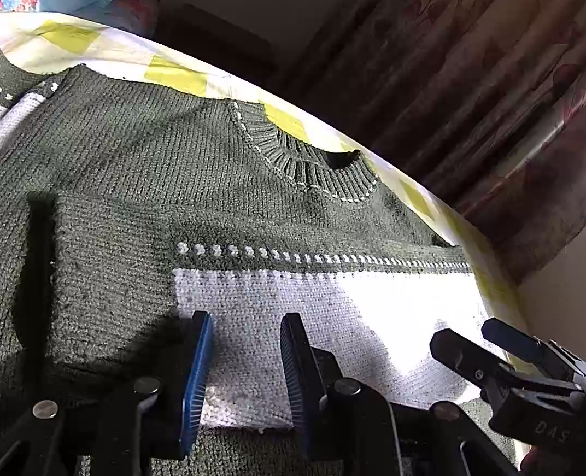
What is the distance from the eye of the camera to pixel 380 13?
1041 millimetres

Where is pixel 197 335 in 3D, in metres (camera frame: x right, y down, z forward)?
(-0.029, 0.031, 0.099)

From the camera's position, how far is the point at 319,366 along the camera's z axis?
3.61 inches

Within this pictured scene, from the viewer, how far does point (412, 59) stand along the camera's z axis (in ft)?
2.874

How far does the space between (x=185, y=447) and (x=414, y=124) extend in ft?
2.962

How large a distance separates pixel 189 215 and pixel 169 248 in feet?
0.080

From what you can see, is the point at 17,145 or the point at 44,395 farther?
the point at 17,145

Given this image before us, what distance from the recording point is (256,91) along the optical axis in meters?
0.332

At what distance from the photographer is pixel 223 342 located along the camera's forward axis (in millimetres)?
121

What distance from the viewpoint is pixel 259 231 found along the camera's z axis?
6.58 inches

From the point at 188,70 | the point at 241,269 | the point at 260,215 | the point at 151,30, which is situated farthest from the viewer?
the point at 151,30

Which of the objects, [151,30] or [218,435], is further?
[151,30]

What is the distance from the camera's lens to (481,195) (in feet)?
1.949

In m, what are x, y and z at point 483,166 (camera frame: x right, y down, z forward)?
(0.390, -0.139, 0.595)

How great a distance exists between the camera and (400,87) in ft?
2.952

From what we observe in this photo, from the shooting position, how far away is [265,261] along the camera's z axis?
0.157 meters

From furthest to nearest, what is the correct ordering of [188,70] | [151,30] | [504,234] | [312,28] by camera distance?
[312,28], [151,30], [504,234], [188,70]

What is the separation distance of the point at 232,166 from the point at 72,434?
6.84 inches

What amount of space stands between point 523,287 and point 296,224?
62.0 cm

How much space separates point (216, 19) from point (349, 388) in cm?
162.9

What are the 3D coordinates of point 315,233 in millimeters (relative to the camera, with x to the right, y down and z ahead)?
(13, -3, 199)

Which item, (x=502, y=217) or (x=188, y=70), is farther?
(x=502, y=217)

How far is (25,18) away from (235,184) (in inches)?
9.80
